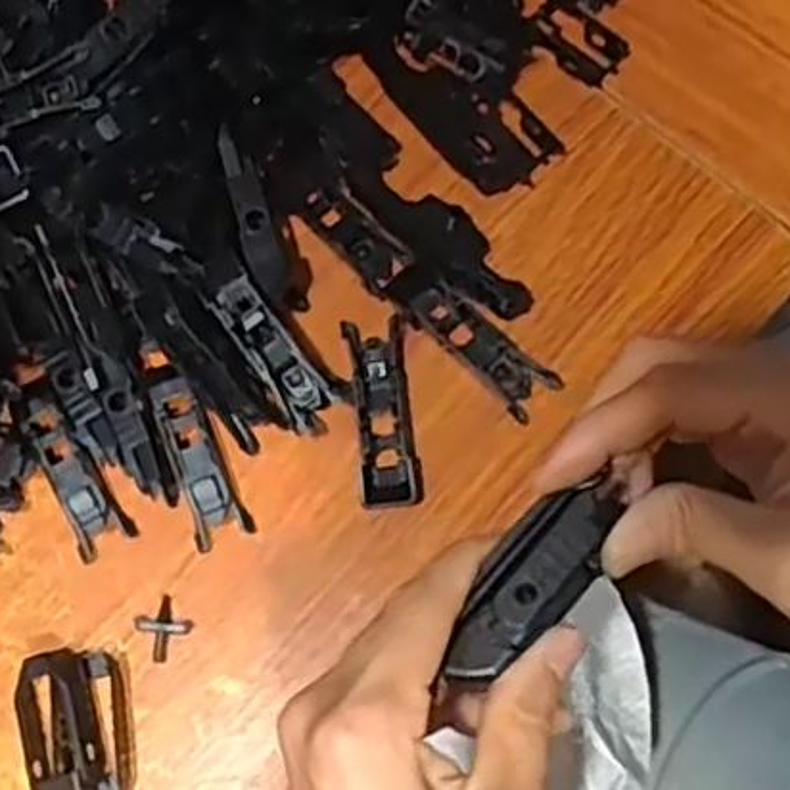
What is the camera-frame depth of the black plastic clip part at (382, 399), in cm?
37.6
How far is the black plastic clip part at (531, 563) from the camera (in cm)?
28.6
